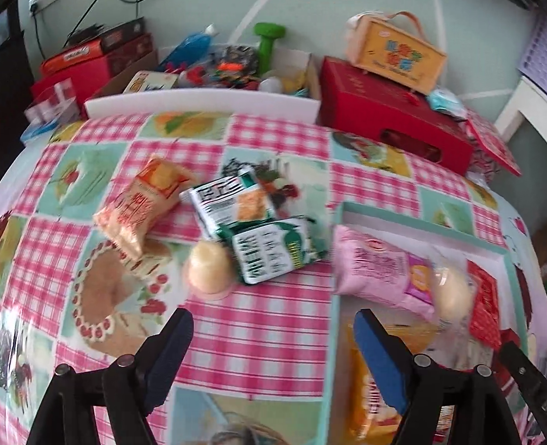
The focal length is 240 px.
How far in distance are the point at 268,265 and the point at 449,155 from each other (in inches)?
18.12

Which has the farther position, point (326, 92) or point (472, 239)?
point (326, 92)

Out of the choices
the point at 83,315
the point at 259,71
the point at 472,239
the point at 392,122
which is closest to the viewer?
the point at 83,315

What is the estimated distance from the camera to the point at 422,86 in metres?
0.423

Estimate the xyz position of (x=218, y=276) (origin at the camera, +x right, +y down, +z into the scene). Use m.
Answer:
(-0.042, 0.040, 0.175)

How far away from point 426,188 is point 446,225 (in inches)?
2.31

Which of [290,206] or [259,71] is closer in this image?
[290,206]

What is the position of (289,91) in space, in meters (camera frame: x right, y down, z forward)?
(0.032, -0.261, 0.428)

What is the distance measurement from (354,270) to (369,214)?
0.296 ft

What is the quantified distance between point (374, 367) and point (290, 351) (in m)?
0.104

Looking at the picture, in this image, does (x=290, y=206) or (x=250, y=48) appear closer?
(x=290, y=206)

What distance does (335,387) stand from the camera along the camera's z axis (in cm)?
15.1

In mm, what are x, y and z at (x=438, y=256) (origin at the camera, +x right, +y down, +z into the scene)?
(159, 28, 191)

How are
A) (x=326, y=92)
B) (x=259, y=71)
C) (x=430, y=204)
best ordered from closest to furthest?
(x=430, y=204) < (x=326, y=92) < (x=259, y=71)

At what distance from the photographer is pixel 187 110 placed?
32.4 cm

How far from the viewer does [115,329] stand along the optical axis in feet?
0.508

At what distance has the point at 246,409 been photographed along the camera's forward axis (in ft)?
0.454

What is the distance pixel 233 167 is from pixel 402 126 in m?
0.325

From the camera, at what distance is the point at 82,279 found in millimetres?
172

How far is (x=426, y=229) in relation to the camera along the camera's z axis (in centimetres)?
23.2

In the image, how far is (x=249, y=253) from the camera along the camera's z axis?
0.180 m

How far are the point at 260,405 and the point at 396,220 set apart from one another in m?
0.216

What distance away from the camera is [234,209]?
20.7cm
